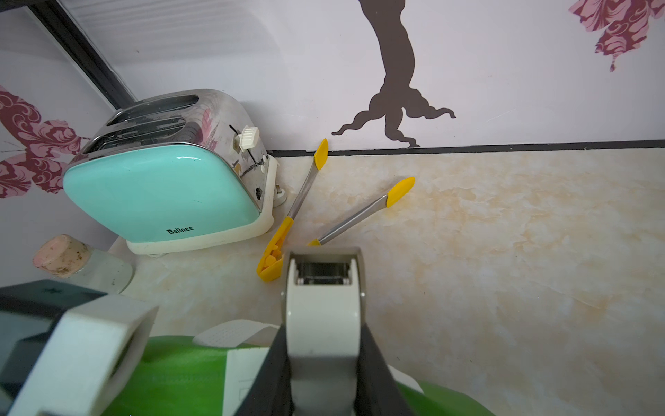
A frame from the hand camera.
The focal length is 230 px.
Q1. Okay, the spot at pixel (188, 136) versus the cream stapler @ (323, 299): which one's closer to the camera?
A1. The cream stapler @ (323, 299).

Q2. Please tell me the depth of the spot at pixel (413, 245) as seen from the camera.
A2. 14.8 inches.

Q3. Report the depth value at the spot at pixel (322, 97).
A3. 19.2 inches.

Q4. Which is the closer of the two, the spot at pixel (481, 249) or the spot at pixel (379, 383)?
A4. The spot at pixel (379, 383).

